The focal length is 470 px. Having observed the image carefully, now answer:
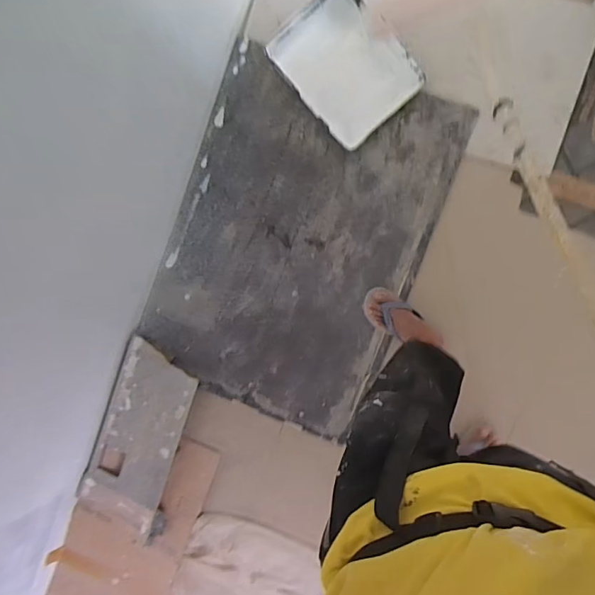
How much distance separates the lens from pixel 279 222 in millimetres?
1417

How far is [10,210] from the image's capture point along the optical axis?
3.226 feet

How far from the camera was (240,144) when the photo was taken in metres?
1.454

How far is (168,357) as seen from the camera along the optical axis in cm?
143.4

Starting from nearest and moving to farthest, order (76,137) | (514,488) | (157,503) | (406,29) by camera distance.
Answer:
(514,488), (76,137), (406,29), (157,503)

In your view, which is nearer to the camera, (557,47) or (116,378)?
(557,47)

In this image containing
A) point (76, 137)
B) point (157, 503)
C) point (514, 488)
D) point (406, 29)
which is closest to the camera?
point (514, 488)

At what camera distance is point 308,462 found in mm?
1354

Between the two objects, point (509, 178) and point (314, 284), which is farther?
point (314, 284)

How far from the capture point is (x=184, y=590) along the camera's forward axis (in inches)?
57.35

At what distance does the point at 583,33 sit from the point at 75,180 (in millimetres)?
1338

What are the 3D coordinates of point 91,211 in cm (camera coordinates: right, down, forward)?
(-49.0, -20.0, 124.5)

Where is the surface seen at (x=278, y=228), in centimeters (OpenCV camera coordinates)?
(-4.7, -19.4, 141.7)

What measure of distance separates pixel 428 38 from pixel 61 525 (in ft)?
6.005

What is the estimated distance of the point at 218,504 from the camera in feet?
4.645

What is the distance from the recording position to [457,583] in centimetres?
27.9

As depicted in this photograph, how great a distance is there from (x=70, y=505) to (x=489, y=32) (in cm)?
186.0

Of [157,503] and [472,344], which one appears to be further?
[157,503]

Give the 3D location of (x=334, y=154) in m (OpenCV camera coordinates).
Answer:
(0.112, -0.395, 1.372)

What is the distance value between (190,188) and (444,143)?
2.487ft

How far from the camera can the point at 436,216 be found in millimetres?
1294

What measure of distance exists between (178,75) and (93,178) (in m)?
0.401

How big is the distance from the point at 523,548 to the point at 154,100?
1.373 meters
